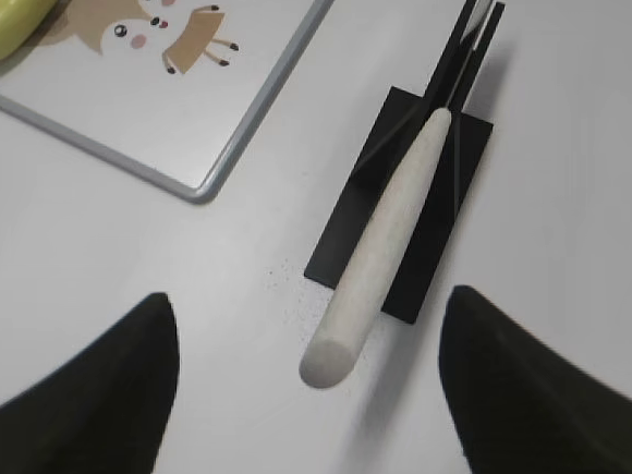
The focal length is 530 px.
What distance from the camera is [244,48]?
39.9 cm

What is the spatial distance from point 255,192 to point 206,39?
12.8 centimetres

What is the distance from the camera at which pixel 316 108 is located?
391mm

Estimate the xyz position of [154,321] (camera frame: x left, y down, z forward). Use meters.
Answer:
(0.031, 0.016, 0.103)

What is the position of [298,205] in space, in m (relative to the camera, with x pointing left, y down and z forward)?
(0.012, -0.022, 0.369)

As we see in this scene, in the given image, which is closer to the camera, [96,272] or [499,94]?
[96,272]

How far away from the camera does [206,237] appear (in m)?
0.364

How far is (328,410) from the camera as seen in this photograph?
33.1 centimetres

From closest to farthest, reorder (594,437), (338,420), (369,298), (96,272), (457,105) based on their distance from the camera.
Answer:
(594,437), (369,298), (457,105), (338,420), (96,272)

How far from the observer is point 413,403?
1.088 feet

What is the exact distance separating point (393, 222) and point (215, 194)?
7.47 inches

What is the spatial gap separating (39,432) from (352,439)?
280 millimetres

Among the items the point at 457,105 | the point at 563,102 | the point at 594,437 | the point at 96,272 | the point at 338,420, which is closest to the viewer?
the point at 594,437

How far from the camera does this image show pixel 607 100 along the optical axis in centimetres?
38.7

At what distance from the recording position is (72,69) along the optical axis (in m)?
0.397

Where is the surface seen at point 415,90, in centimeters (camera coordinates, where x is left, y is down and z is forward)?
(-7.4, -10.8, 39.2)

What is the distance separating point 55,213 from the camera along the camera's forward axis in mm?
369

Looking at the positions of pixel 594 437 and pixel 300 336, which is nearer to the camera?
pixel 594 437

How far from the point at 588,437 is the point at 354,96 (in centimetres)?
35.0

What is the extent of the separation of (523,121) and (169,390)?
1.130 ft

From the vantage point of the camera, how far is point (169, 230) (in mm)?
365

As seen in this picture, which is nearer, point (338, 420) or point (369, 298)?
point (369, 298)
